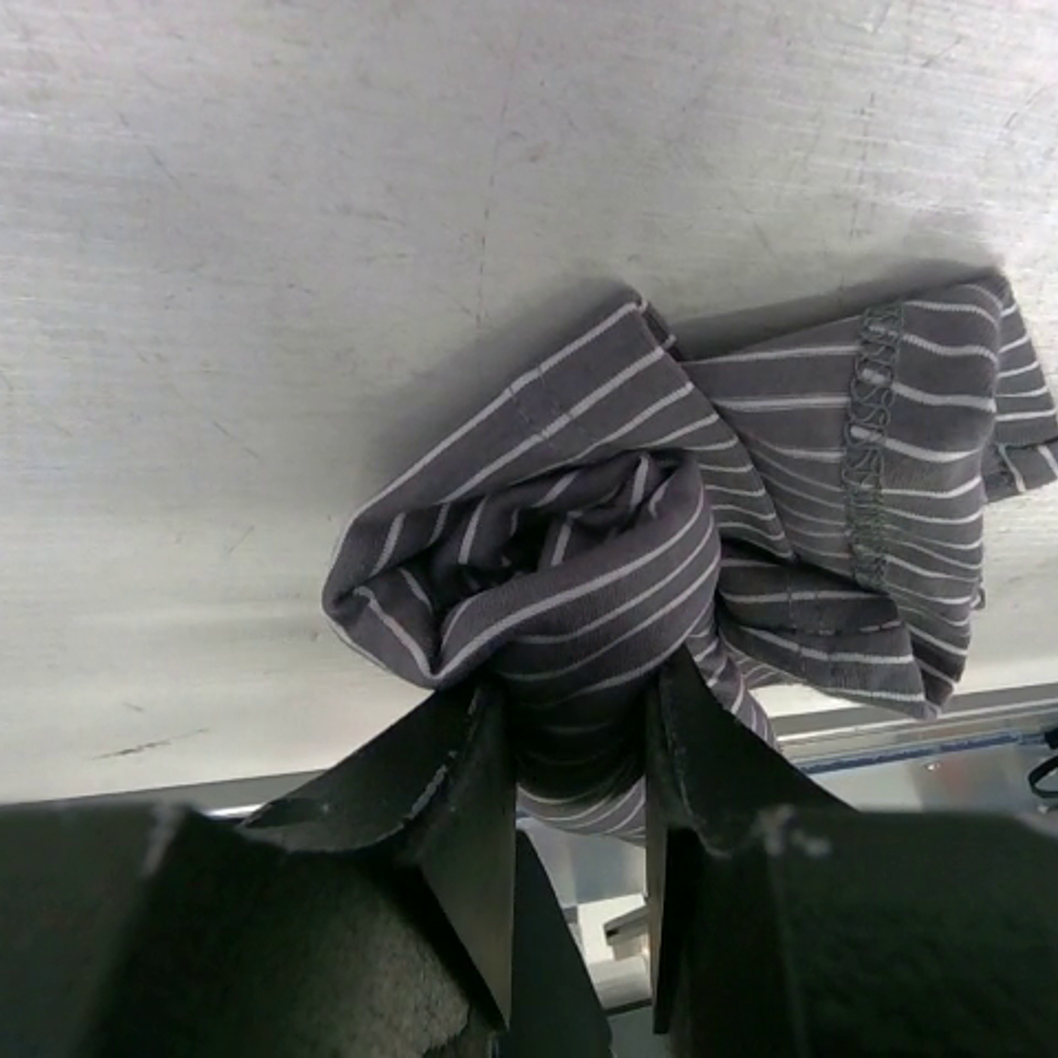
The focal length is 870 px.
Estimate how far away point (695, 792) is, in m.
0.079
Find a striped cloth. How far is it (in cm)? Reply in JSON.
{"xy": [765, 508], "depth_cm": 13.6}
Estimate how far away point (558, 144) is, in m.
0.081
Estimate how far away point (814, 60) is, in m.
0.079
